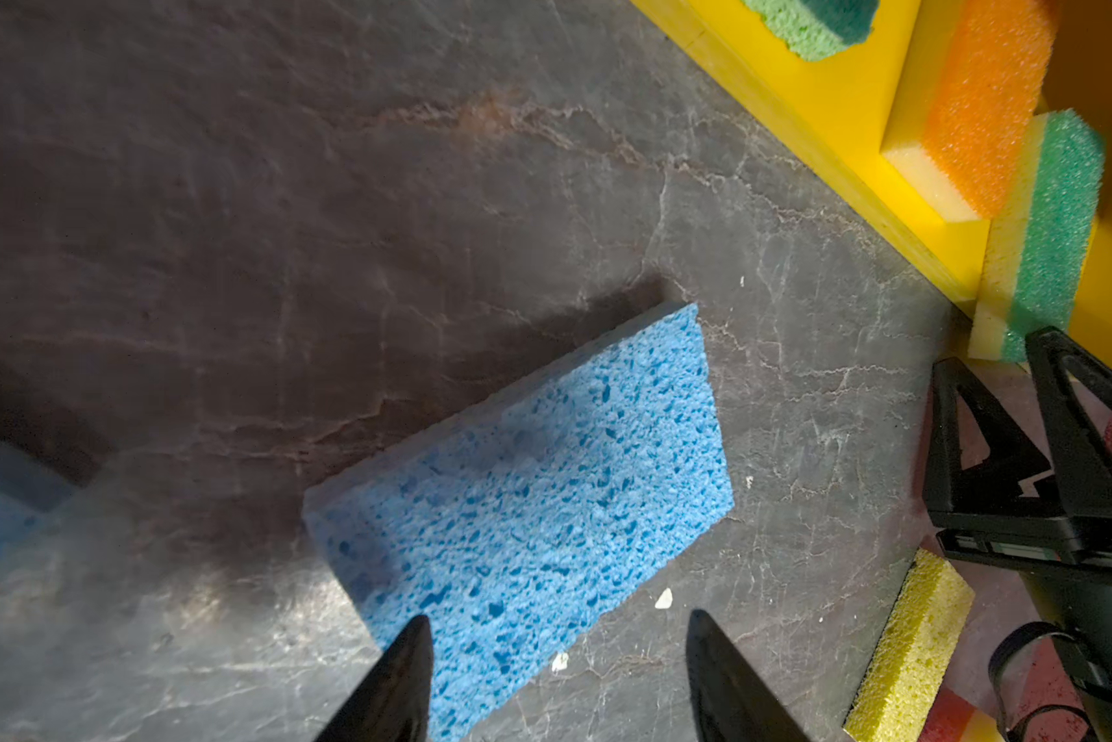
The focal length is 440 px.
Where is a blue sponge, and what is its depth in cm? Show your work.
Pixel: (528, 486)
Edge pixels: (366, 626), (720, 433)
Span in pixels = sqrt((720 - 366)**2 + (626 - 433)**2) = 403 px
True span ~ 11.9 cm
Depth = focal length * true span / span in pixels = 440 * 11.9 / 403 = 13.0 cm
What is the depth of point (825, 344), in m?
0.20
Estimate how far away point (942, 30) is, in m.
0.17
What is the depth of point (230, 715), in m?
0.11
